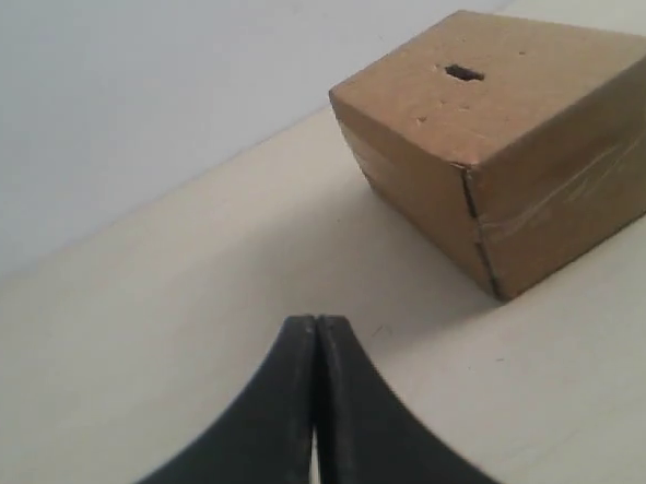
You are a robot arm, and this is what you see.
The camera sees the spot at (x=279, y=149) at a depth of 64 centimetres.
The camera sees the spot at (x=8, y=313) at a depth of 60 centimetres.
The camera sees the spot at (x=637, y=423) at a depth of 25 centimetres.
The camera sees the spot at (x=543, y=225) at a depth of 31 centimetres.
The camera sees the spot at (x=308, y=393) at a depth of 9 centimetres.
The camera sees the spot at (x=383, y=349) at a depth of 35 centimetres.
